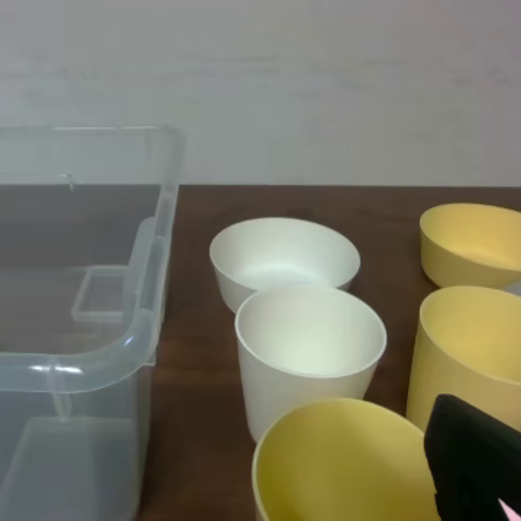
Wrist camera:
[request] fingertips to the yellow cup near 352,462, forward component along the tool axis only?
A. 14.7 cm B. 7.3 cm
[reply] B. 7.3 cm
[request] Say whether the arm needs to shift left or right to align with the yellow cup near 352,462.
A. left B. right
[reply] B. right
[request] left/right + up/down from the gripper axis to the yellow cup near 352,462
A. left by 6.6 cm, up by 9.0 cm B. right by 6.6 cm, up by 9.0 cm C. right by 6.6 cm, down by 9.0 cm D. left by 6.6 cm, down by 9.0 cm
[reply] C. right by 6.6 cm, down by 9.0 cm
